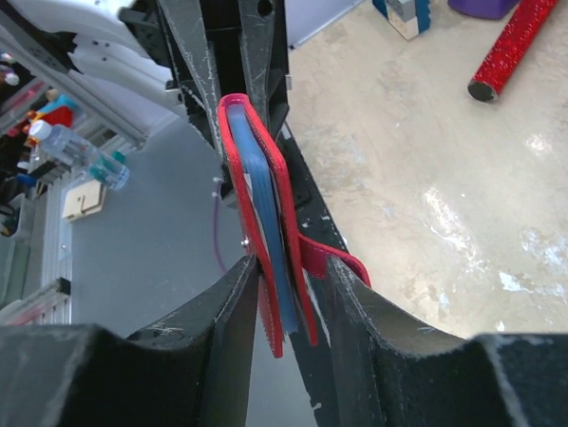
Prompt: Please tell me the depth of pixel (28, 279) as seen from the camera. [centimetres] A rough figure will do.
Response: Approx. 224 cm.

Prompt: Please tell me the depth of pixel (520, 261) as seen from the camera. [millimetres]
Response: Approx. 384 mm.

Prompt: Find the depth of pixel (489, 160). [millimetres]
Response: Approx. 444 mm.

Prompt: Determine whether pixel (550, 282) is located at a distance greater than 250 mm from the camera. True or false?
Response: True.

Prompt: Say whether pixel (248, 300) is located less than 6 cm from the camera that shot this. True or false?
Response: False.

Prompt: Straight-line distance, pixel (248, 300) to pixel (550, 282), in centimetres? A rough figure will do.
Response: Approx. 37 cm.

